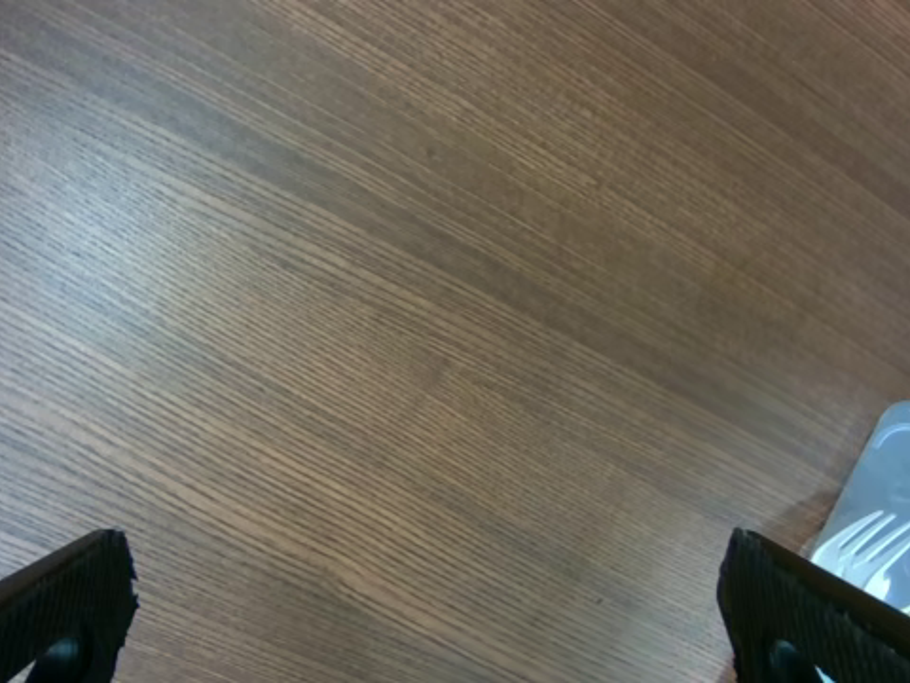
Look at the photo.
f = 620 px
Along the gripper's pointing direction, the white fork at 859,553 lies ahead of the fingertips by 14.8 centimeters.
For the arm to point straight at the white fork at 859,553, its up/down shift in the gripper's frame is 14.6 centimeters down.
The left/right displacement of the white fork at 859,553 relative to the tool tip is 20.7 centimeters to the right.
